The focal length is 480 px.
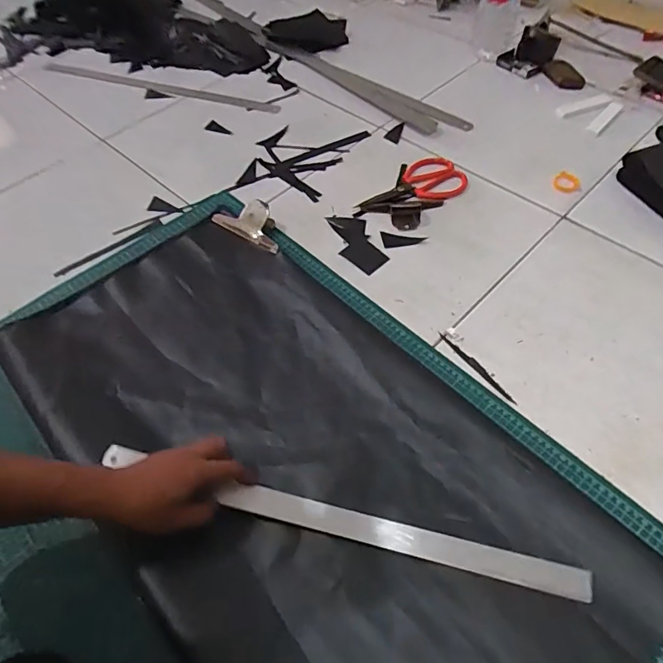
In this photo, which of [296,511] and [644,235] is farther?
[644,235]

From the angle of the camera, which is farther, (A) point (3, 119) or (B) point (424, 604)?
(A) point (3, 119)

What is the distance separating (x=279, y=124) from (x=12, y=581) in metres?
0.887

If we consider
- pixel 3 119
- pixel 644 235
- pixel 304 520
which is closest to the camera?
pixel 304 520

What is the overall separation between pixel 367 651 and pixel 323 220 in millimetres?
620

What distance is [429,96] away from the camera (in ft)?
3.424

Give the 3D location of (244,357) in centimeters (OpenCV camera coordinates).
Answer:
(-11.9, 3.5, 66.0)

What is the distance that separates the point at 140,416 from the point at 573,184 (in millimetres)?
792

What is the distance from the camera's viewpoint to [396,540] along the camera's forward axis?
1.680ft

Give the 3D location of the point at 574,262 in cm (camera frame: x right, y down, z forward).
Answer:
(37.9, -10.7, 75.3)

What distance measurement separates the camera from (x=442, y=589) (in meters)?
0.487

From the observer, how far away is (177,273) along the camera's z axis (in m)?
0.756

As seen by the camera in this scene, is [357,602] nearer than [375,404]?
Yes

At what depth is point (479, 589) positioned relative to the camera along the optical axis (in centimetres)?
48.8

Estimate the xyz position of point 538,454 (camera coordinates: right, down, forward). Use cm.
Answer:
(24.6, 14.6, 57.2)

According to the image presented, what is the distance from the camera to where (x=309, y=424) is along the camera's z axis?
1.947 ft

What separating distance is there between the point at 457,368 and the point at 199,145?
680 millimetres

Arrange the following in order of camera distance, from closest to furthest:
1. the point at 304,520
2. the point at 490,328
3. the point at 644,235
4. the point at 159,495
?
1. the point at 159,495
2. the point at 304,520
3. the point at 490,328
4. the point at 644,235

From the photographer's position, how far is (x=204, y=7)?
132.1cm

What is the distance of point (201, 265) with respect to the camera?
0.757 m

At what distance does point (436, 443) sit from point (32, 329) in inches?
22.63

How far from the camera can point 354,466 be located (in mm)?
560

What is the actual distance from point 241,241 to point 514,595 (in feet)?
1.999
